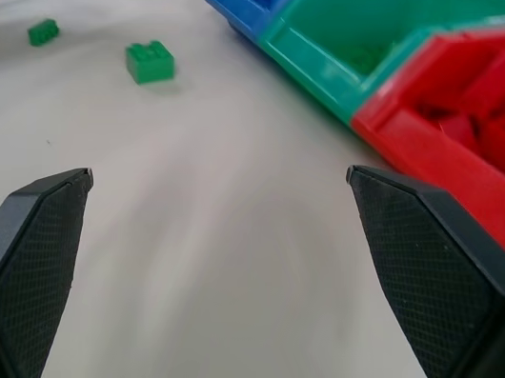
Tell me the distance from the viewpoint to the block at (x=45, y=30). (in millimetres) 341
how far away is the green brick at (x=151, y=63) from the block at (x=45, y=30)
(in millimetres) 121
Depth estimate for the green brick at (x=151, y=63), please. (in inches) 11.5
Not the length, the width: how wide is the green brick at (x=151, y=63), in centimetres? 3.9
